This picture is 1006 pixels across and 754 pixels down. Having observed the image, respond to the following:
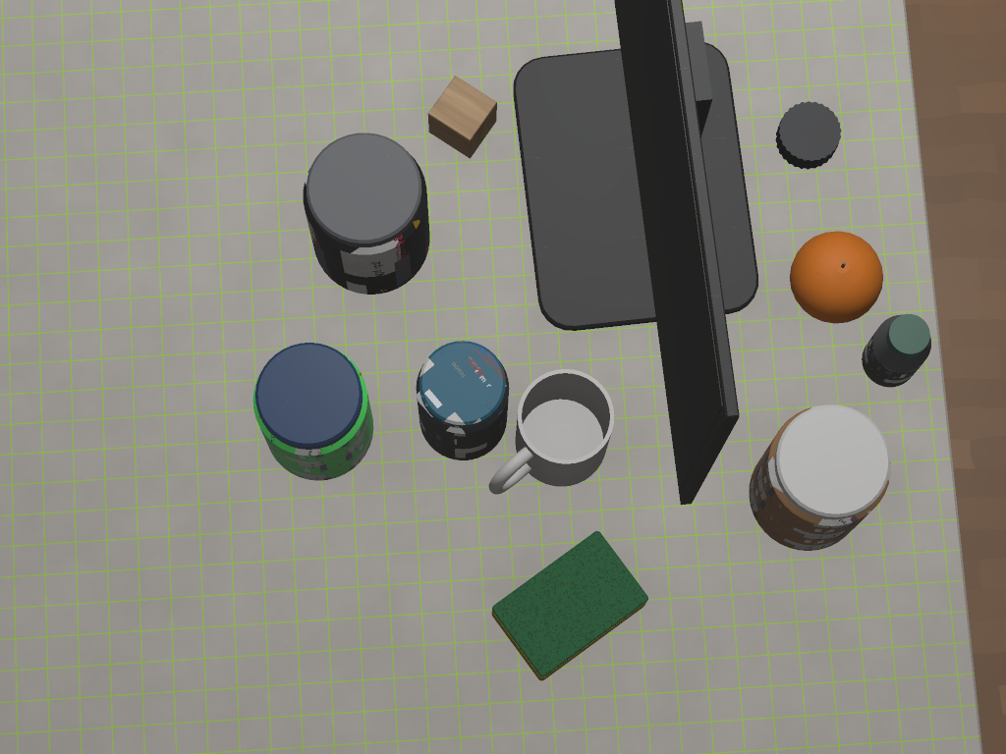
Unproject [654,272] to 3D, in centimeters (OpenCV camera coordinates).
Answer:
(11.0, -7.6, 175.6)

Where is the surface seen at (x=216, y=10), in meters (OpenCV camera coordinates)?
(-0.225, -0.289, 1.909)

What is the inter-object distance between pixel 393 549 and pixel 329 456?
0.12m

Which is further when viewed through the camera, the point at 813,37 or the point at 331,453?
the point at 813,37

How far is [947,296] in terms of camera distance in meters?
2.66

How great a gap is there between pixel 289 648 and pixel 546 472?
0.764 ft

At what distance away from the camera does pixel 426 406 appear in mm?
1710

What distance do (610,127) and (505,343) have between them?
0.19 meters

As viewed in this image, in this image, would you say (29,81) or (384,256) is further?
(29,81)

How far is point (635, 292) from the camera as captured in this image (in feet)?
6.08

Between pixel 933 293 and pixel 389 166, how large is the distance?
0.44 metres

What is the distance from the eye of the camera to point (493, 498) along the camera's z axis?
72.03 inches

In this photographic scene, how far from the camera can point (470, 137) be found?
6.036 ft

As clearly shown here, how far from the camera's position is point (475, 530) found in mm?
1824

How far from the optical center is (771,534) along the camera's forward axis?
1.81 meters

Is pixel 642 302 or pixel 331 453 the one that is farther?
pixel 642 302

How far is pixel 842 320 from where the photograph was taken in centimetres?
182.5

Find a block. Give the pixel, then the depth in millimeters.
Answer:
(462, 117), 1843 millimeters
